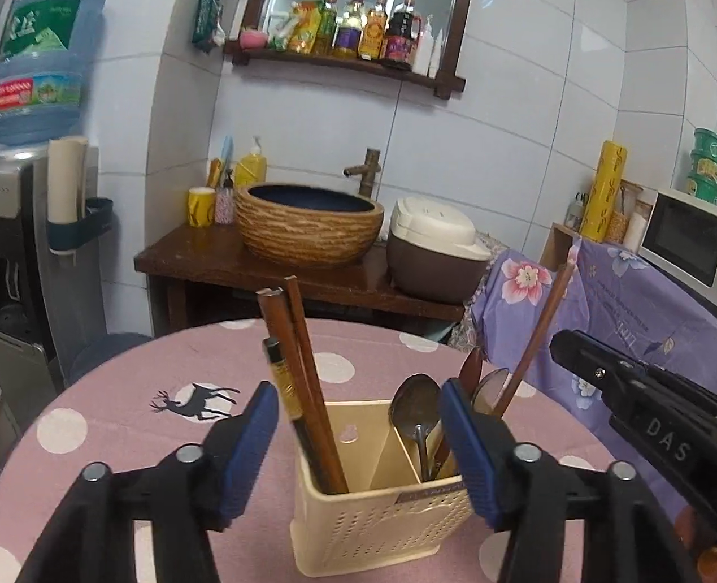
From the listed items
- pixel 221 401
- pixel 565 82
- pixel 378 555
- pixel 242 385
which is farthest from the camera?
pixel 565 82

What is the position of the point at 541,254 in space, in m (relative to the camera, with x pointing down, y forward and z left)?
(-0.151, 1.248, -0.732)

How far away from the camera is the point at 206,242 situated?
0.85m

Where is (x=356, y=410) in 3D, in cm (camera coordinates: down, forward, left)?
(7.8, 21.9, 0.2)

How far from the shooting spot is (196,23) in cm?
61.8

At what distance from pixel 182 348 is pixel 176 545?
1.527ft

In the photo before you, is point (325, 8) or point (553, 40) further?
point (553, 40)

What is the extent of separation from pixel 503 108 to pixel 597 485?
1.25 metres

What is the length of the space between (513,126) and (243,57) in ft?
3.09

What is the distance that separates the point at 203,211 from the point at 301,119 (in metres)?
0.43

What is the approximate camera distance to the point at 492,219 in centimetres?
118.4

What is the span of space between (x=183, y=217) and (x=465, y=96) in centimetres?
99.0

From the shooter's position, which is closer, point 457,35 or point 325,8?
point 325,8

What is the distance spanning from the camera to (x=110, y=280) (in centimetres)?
78.2

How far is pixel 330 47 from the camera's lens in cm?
85.9

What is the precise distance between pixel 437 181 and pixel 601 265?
0.62m

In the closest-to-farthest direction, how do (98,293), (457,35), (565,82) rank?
1. (98,293)
2. (457,35)
3. (565,82)

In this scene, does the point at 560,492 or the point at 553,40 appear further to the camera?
the point at 553,40

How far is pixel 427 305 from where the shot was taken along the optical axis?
77.1cm

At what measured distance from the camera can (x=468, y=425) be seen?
92 mm

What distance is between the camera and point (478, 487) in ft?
0.25

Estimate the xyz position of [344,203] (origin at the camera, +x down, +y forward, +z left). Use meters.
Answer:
(-0.266, 1.023, 0.041)

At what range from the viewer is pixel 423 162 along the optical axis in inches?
43.05
